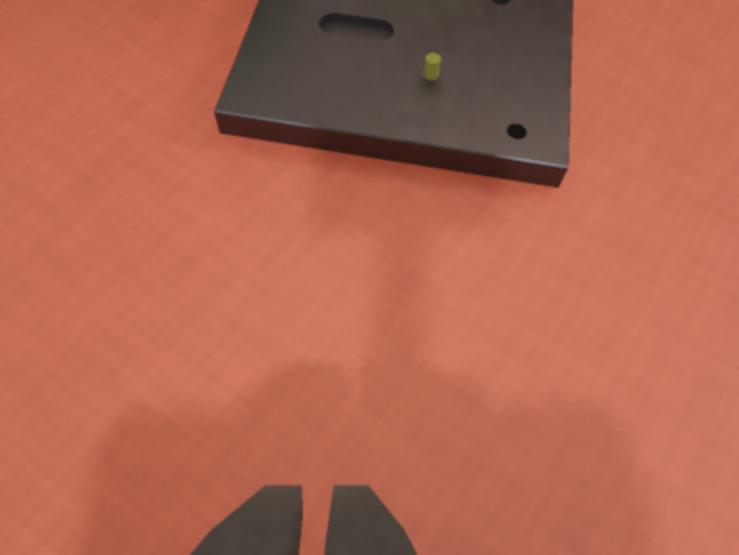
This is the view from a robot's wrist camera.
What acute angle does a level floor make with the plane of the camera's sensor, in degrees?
28

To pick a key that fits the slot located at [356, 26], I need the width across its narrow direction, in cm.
1

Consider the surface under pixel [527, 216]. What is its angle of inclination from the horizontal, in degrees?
0

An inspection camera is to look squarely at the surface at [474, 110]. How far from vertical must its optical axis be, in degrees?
0

